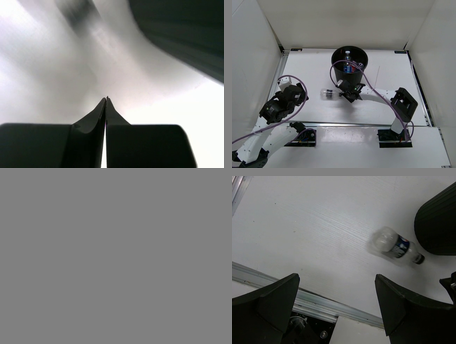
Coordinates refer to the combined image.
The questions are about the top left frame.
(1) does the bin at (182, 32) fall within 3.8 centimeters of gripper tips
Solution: No.
